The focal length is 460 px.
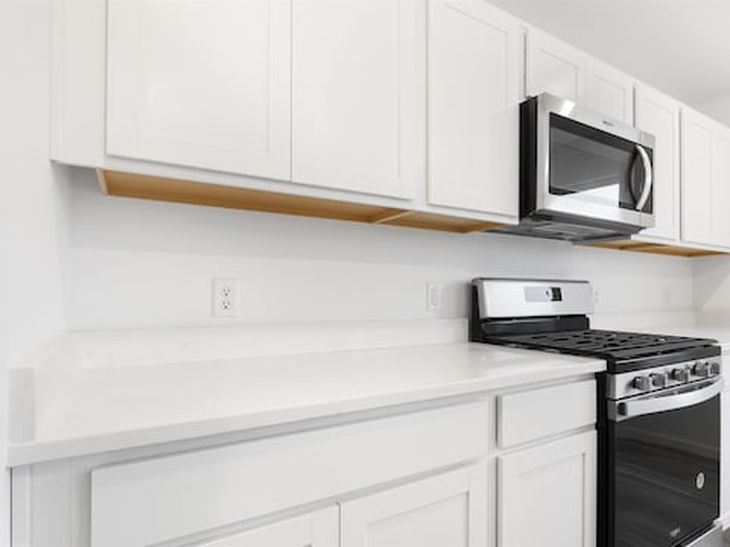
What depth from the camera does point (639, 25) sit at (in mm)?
2145

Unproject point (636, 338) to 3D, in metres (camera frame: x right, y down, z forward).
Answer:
(1.17, 0.28, 1.88)

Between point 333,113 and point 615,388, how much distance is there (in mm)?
1208

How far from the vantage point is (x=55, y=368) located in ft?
3.03

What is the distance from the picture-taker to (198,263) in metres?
1.45

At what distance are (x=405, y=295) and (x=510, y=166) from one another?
2.09 ft

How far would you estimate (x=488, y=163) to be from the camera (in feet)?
5.29

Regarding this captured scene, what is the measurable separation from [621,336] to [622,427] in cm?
65

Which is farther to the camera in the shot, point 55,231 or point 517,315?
point 517,315

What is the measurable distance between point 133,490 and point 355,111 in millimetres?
1081

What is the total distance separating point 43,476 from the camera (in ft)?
2.46

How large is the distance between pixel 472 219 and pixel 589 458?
87cm

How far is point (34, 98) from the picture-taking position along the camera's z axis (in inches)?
36.4

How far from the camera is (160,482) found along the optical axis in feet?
2.63

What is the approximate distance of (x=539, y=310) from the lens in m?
2.01

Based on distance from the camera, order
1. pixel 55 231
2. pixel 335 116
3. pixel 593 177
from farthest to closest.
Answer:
pixel 593 177 > pixel 335 116 > pixel 55 231

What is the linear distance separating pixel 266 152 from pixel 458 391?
2.61ft

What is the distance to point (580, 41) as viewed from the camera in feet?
7.59

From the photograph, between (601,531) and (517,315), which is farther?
(517,315)

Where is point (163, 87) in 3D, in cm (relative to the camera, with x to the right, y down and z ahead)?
(-48, -45, 114)

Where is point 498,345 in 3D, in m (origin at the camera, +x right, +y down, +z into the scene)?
(0.54, 0.29, 1.80)

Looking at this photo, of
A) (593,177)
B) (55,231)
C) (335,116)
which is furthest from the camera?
(593,177)
